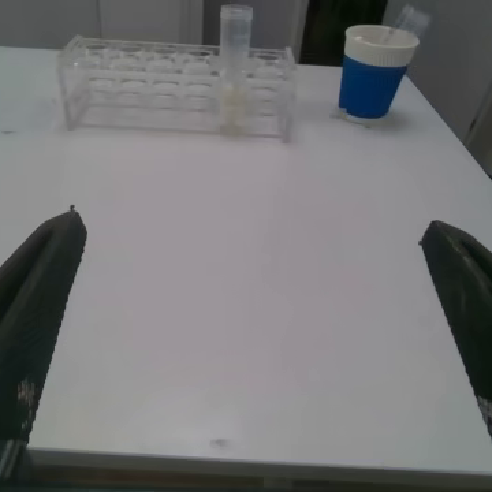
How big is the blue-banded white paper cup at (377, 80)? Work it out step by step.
True size ~ 10.2 cm
Edge pixels: (374, 118), (383, 26)
Size in pixels = sqrt((383 - 374)**2 + (118 - 26)**2) = 92 px
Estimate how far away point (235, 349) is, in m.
0.271
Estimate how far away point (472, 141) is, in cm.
158.0
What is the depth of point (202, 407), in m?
0.241
